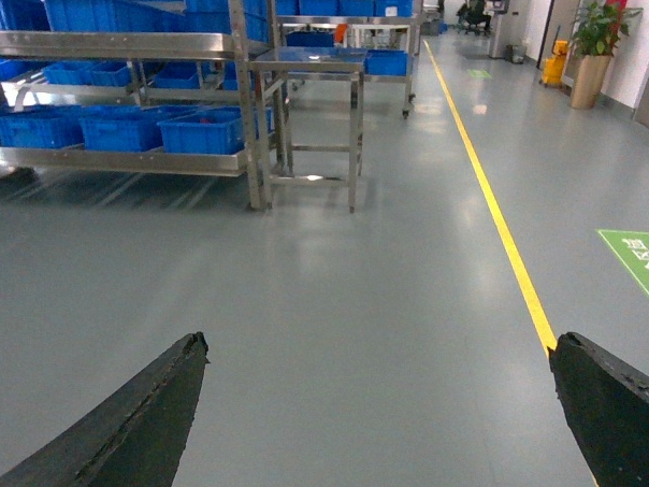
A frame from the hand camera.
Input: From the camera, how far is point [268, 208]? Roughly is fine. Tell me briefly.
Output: Depth: 2.4 meters.
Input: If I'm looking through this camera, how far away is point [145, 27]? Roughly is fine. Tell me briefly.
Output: Somewhere near 2.1 meters.
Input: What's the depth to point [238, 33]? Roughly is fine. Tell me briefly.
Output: That's 1.9 meters.
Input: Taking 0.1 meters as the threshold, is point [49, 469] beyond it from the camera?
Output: No.
